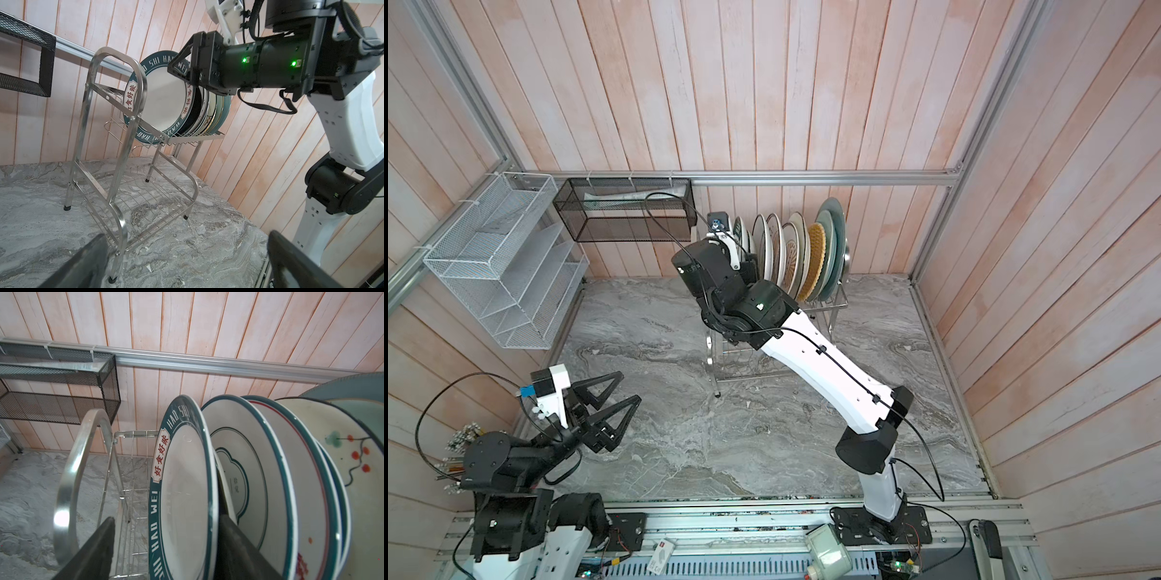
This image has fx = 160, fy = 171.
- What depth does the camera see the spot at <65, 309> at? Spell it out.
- three hundred thirty-one millimetres
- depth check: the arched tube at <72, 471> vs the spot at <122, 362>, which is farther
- the spot at <122, 362>
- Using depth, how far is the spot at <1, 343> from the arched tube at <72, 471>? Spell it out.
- four hundred sixty-four millimetres
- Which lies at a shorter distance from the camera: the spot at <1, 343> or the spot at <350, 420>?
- the spot at <350, 420>
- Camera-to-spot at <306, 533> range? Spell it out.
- one hundred twenty-two millimetres
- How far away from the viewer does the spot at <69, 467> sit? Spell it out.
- one hundred twenty-one millimetres
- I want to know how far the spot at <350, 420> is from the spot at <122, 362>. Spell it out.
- four hundred seventeen millimetres
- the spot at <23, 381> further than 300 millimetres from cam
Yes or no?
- yes
